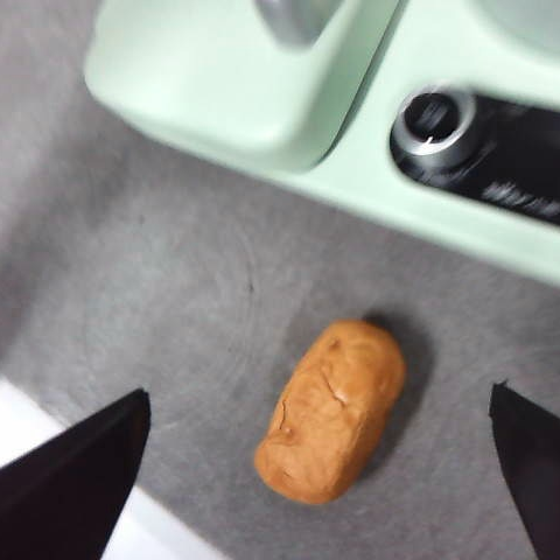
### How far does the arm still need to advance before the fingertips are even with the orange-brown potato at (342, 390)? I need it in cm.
10.5 centimeters

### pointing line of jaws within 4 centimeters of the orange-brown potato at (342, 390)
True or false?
false

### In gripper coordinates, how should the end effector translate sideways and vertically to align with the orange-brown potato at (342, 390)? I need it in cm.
right by 1.0 centimeters, down by 6.5 centimeters

